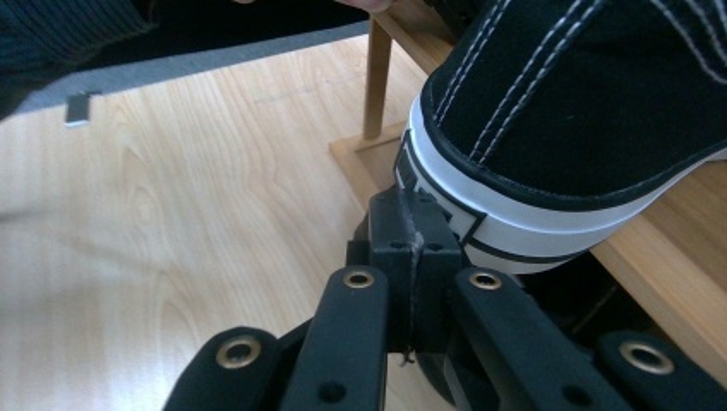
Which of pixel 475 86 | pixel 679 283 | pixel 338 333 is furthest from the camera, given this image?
pixel 679 283

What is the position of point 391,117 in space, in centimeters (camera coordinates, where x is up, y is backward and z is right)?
(10.1, -42.8, 3.3)

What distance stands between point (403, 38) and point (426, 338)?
0.517 feet

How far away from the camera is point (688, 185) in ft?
0.46

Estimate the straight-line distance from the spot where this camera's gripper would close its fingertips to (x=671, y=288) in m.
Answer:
0.09

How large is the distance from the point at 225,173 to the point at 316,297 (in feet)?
0.52

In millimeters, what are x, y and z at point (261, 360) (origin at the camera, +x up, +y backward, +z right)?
(-24, -56, -15)

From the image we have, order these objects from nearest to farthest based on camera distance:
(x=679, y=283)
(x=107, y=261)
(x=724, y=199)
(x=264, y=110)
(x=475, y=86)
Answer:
(x=475, y=86), (x=679, y=283), (x=724, y=199), (x=107, y=261), (x=264, y=110)

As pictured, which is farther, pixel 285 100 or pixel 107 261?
pixel 285 100

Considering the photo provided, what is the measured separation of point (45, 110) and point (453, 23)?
0.45 meters

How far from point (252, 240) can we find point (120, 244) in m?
0.11

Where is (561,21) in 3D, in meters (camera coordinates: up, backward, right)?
(0.044, -0.088, 0.047)

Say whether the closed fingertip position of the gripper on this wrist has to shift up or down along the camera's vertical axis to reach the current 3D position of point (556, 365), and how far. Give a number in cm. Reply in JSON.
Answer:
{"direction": "down", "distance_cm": 1.7}

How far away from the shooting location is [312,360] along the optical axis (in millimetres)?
55

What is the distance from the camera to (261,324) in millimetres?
286

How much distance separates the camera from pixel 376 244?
0.09 m

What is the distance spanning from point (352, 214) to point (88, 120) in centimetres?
30.7

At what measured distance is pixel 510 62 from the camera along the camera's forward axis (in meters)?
0.08

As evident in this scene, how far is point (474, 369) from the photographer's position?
2.84 inches

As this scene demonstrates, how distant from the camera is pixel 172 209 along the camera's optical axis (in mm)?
341

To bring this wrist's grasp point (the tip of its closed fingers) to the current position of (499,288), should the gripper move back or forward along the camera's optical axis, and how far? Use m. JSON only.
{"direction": "back", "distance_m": 0.041}

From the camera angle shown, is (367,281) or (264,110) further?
(264,110)

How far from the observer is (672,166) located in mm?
102

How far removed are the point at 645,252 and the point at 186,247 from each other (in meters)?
0.32

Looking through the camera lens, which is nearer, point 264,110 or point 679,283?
point 679,283

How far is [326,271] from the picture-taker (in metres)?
0.31

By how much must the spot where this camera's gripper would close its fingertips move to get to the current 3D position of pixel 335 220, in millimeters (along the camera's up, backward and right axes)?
(-7, -232, -34)
